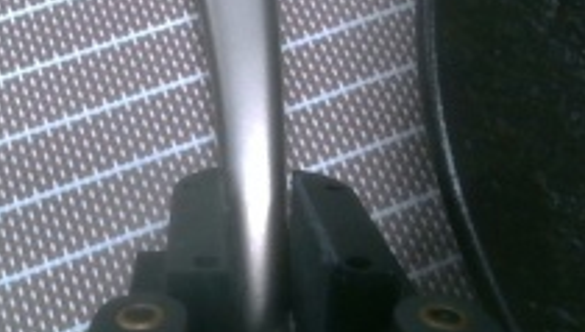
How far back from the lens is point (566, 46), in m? about 0.117m
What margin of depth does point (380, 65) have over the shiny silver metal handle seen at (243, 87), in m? about 0.023m
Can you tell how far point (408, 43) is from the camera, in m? about 0.129m
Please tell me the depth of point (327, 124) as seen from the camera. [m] about 0.120m
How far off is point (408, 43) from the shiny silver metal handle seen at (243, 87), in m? about 0.042m
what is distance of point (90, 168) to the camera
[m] about 0.109m
